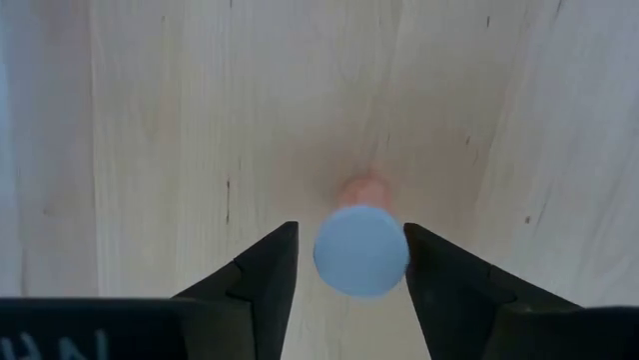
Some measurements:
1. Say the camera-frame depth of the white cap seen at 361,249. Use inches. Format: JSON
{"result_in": 3.5}
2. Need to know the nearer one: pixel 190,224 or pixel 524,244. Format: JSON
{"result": "pixel 524,244"}
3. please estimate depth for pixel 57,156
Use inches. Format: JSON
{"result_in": 6.7}
